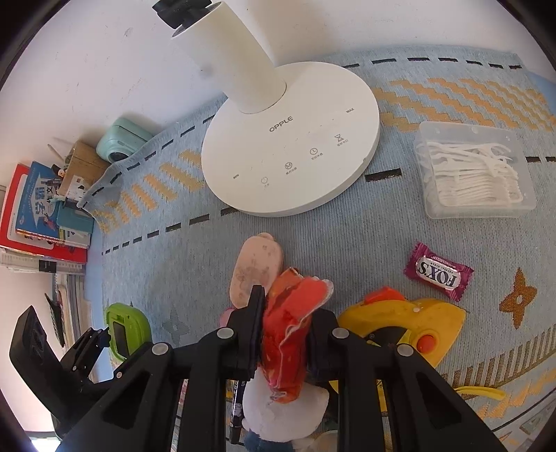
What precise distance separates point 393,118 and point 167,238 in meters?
0.241

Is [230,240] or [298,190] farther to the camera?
[230,240]

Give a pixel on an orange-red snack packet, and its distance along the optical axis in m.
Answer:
(292, 323), 0.079 m

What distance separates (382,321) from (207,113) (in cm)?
26.9

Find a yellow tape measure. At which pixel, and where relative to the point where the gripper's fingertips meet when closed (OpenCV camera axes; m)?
[414,323], offset (0.062, 0.005, -0.046)

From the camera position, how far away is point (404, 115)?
127 millimetres

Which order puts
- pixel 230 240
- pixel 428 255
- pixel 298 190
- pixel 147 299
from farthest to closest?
pixel 147 299 > pixel 230 240 > pixel 298 190 > pixel 428 255

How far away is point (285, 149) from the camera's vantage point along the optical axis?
145mm

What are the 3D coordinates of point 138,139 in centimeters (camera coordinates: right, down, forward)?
(-20.7, -14.1, 23.1)

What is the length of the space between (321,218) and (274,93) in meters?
0.113

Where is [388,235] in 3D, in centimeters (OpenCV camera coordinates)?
(6.7, -0.1, 12.4)

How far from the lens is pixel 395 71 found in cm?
13.2

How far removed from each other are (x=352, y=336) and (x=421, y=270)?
6.4 centimetres

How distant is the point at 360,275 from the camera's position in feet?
0.418

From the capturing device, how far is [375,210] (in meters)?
0.129

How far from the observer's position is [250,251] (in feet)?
0.489

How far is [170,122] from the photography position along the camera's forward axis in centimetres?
24.1

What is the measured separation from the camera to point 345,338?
74mm

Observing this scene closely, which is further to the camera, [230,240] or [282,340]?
[230,240]
